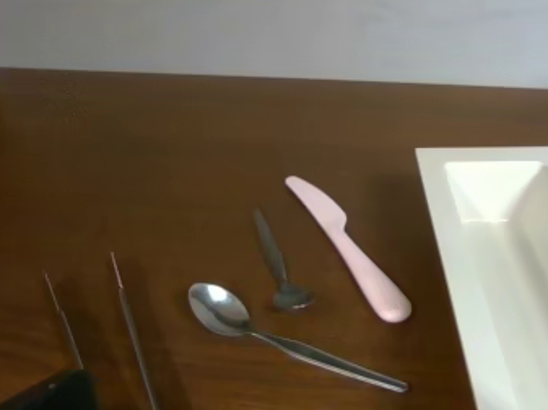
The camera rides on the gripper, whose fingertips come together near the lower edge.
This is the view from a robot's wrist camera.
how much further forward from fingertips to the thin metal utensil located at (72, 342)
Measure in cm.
17 cm

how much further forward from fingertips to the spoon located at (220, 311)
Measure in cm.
19 cm

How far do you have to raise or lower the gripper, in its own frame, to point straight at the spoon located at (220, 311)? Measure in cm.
13 cm down

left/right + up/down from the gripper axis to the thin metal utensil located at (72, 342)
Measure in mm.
164 mm left, then 136 mm down

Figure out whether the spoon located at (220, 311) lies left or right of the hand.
Left

